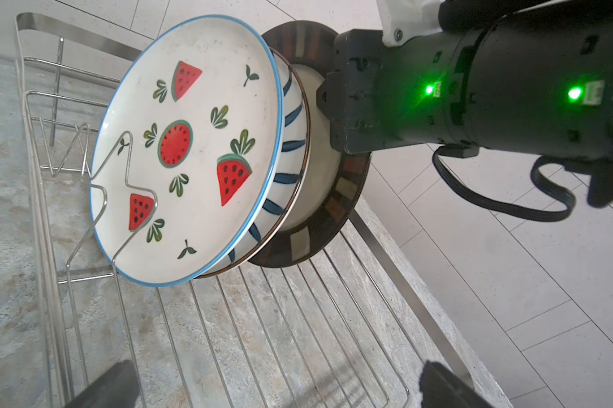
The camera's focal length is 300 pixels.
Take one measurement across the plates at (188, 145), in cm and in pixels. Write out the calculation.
Actual size ≈ 20.3 cm
Endpoints: (141, 283), (233, 18)
Size in the image = sqrt((233 - 141)^2 + (283 - 18)^2) = 281 px
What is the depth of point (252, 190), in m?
0.203
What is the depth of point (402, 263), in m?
0.622
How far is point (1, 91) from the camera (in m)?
0.322
